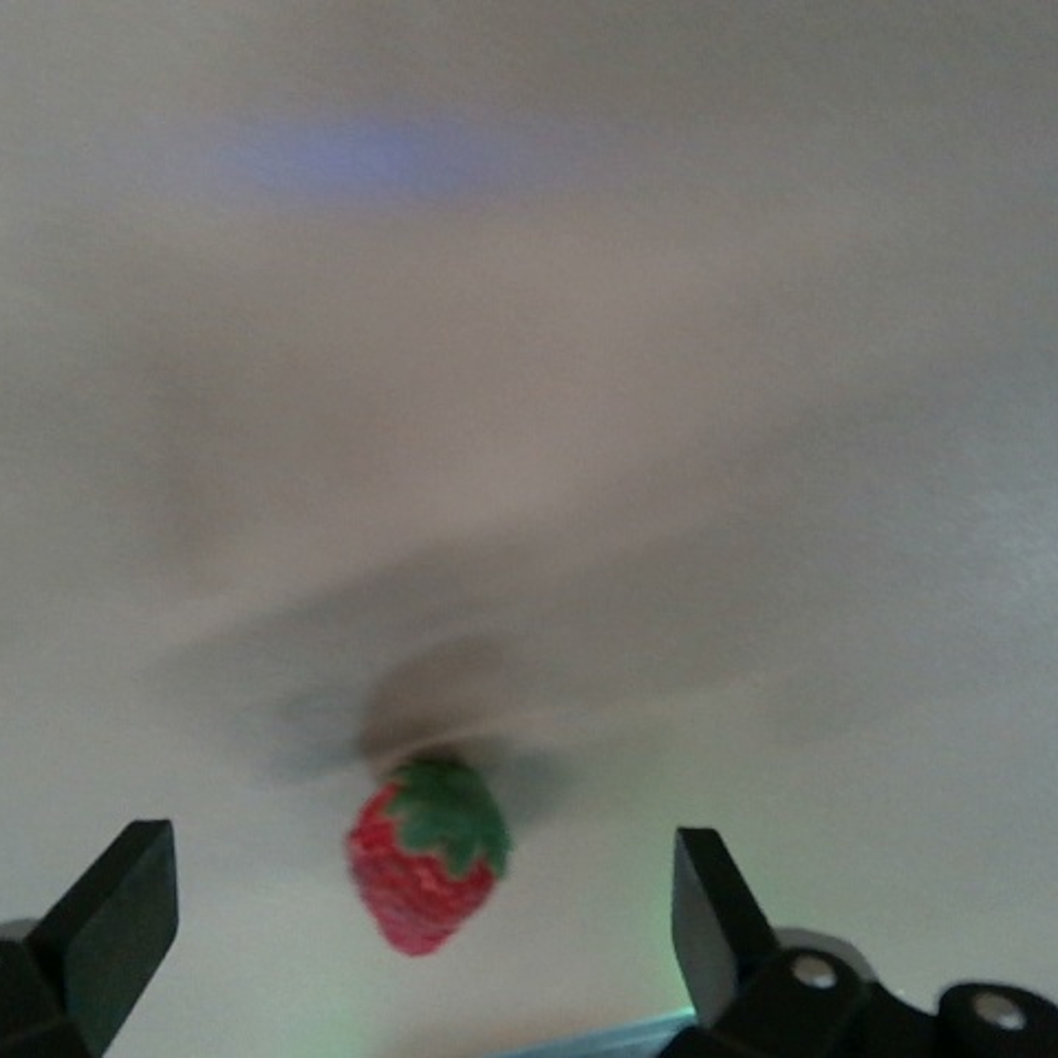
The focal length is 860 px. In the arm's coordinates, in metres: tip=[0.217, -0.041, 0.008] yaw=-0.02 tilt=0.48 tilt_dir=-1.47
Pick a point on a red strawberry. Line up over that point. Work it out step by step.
Red strawberry: at (426, 847)
Spot straight below the gripper: (431, 822)
Offset right in the picture ≈ -0.001 m
Offset up in the picture ≈ -0.003 m
Picture right, in the arm's axes = (cos(yaw), sin(yaw)) = (cos(-0.02), sin(-0.02)) = (1.000, -0.020)
Picture up, in the arm's axes = (-sin(yaw), cos(yaw)) = (0.020, 1.000)
Move = offset right × picture right + offset up × picture up = -0.001 × (1.000, -0.020) + (-0.003) × (0.020, 1.000) = (-0.001, -0.003) m
Target = tip + move = (0.217, -0.041) + (-0.001, -0.003) = (0.216, -0.044) m
Distance to move = √((-0.001)² + (-0.003)²) = 0.003 m
Lined up before moving (within 0.02 m)? 0.003 < 0.02, so yes
